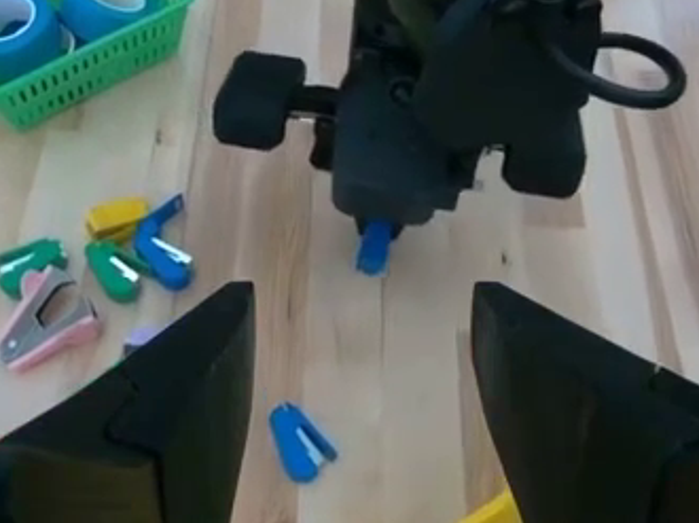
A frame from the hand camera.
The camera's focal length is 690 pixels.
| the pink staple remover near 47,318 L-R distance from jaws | Left 6.1 inches. |
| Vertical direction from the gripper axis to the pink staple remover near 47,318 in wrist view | Down. |
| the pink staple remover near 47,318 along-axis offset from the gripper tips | 9.4 inches. |
